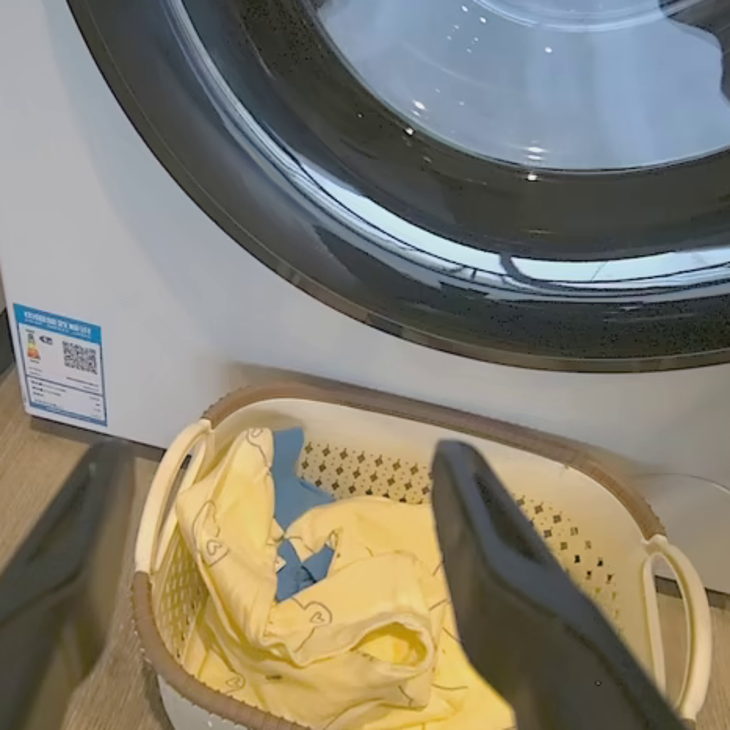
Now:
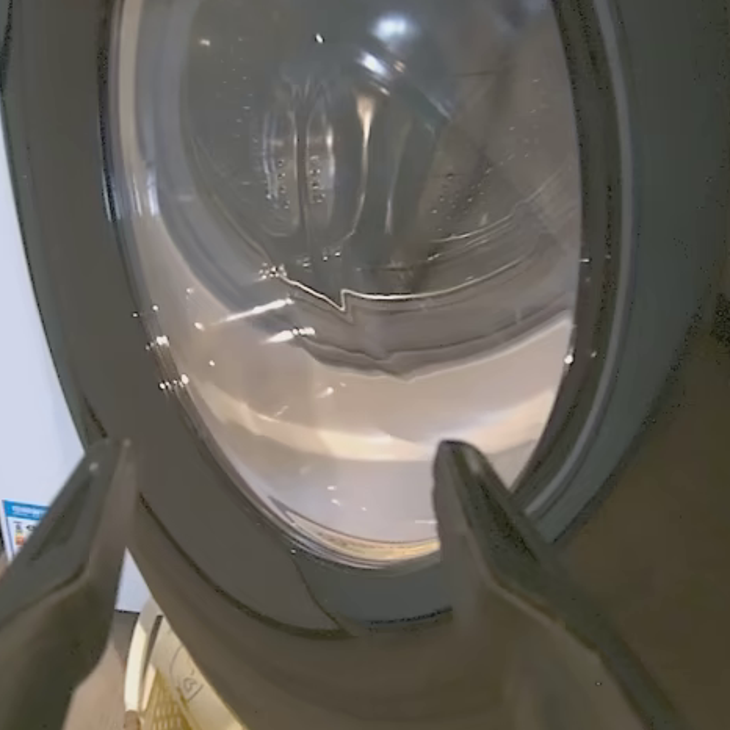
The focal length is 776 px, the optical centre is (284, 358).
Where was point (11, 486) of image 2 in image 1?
[24, 291]
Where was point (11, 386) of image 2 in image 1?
[25, 164]
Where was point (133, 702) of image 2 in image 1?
[145, 560]
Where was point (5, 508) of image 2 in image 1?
[17, 314]
